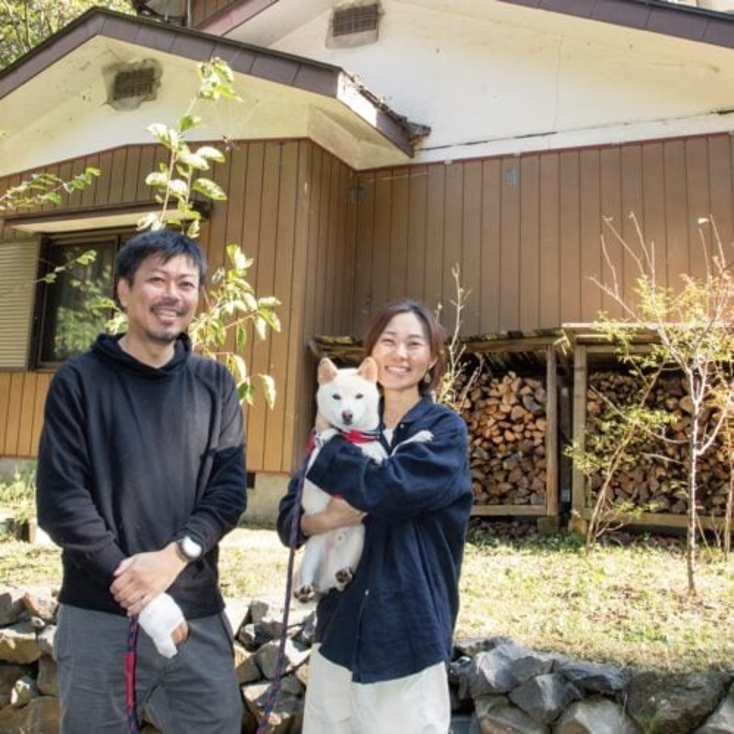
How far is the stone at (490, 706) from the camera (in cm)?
275.0
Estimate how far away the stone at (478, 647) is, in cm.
298.2
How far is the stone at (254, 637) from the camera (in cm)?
329.3
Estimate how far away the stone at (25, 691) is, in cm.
357.8
